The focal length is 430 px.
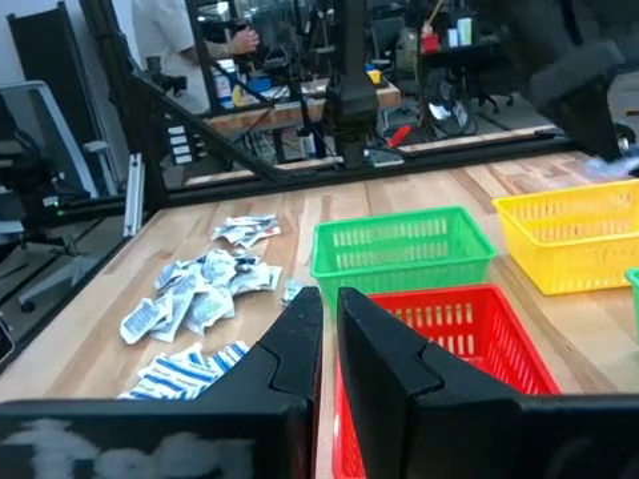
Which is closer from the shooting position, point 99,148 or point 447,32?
point 99,148

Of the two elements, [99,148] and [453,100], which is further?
[453,100]

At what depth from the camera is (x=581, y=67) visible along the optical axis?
0.984 ft

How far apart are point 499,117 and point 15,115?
3.869m

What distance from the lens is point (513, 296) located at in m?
0.394

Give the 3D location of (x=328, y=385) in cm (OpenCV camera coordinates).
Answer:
(0.6, 10.8, 32.3)

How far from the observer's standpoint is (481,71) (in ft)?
11.901

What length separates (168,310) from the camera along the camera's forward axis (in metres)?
0.420

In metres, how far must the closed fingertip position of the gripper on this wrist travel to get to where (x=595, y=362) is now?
0.281

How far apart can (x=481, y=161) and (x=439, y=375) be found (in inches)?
28.70

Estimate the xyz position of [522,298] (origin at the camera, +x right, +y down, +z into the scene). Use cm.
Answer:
(17.7, 5.2, 38.8)

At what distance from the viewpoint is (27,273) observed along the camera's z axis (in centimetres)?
252.7

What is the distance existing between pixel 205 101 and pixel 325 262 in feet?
5.397

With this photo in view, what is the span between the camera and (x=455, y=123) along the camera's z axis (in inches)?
143.14

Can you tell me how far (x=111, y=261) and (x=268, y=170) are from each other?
0.300 meters

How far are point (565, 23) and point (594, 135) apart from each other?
9.1 centimetres

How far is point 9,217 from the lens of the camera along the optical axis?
5.979 feet

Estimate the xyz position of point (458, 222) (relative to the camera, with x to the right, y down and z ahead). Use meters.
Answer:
(0.138, -0.017, 0.440)

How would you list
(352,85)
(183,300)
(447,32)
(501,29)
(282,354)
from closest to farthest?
(282,354) → (501,29) → (183,300) → (352,85) → (447,32)

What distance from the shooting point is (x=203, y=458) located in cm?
3.4

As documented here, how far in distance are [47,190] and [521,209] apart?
0.785m

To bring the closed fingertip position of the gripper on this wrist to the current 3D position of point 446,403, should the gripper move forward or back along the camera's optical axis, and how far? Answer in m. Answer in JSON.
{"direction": "back", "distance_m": 0.053}

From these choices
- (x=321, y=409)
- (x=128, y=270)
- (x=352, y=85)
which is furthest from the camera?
(x=352, y=85)

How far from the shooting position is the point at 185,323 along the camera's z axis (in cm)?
41.6

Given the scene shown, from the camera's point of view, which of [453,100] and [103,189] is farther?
[453,100]

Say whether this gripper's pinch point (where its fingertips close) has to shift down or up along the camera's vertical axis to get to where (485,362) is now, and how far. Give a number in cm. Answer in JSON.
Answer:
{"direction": "down", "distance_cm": 6.9}

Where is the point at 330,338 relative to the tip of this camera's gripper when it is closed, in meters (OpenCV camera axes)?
(0.005, 0.066, 0.260)
